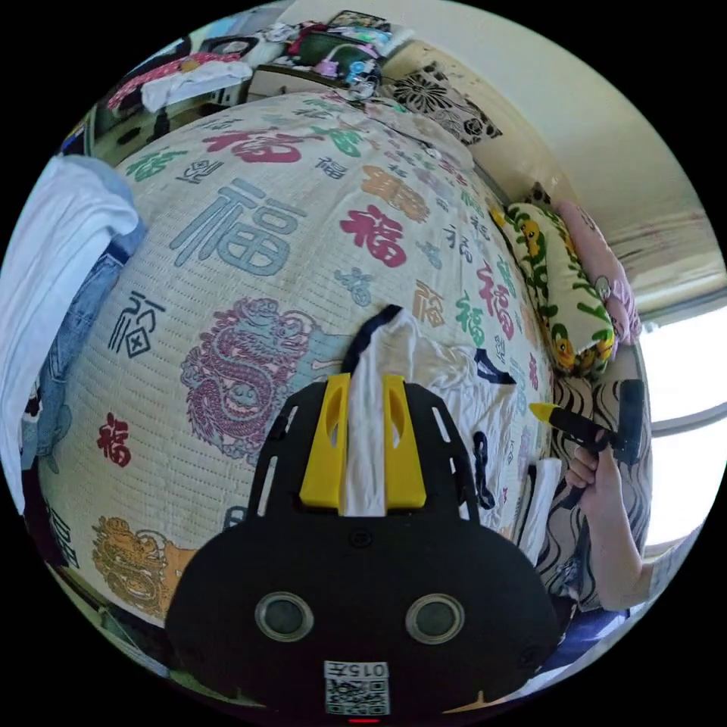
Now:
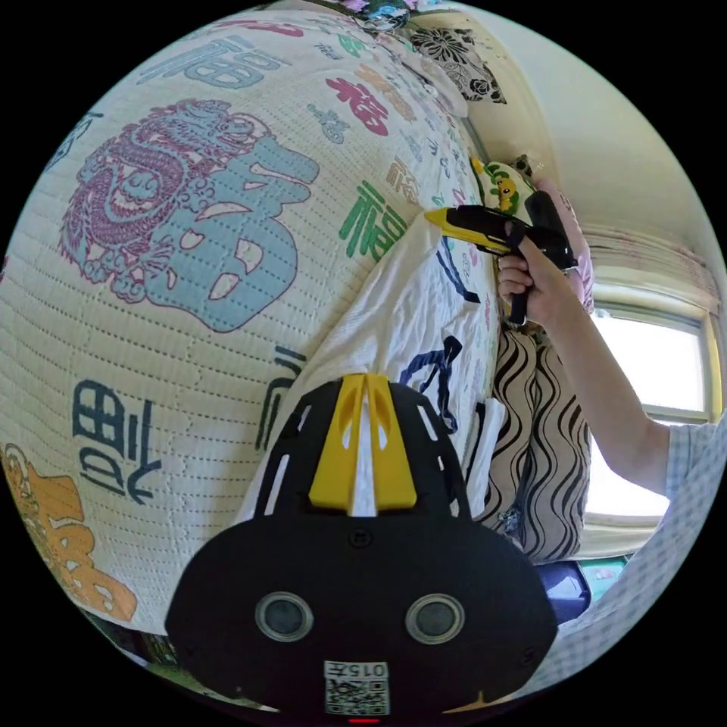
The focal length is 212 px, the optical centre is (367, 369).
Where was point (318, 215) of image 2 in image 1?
[363, 386]
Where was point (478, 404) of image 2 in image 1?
[530, 467]
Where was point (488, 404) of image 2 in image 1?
[539, 465]
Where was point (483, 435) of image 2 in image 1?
[535, 496]
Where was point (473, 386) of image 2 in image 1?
[521, 454]
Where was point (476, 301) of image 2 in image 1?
[511, 382]
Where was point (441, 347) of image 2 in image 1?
[472, 444]
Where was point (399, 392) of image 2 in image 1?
moved
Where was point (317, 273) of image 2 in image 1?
[368, 429]
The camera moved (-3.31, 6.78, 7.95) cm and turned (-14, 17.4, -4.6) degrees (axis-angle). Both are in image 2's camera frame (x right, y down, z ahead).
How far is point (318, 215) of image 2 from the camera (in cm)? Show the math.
In image 1: (363, 386)
Lens distortion: too large to triangulate
Depth by eye ≈ 12.0 cm
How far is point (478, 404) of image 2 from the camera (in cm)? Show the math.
In image 1: (530, 467)
Lens distortion: too large to triangulate
Depth by eye ≈ 50.5 cm
